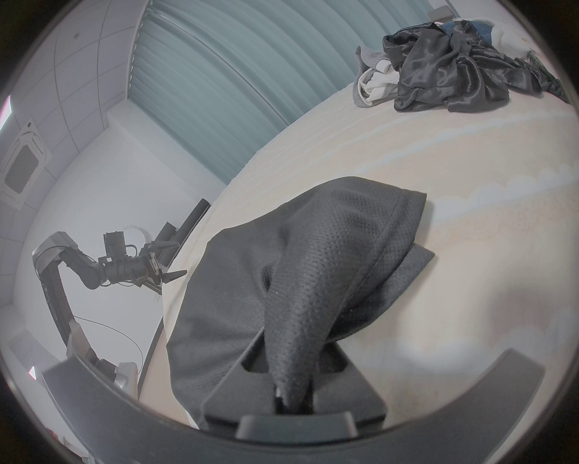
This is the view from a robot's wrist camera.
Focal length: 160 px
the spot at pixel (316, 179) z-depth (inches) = 9.6
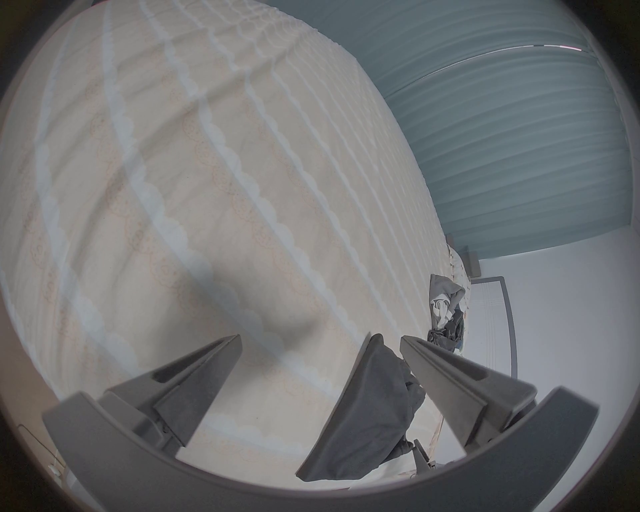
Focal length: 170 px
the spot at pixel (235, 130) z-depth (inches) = 5.4
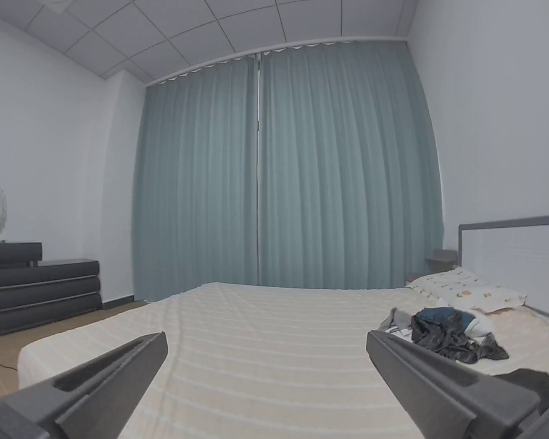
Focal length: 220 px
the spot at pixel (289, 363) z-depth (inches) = 23.5
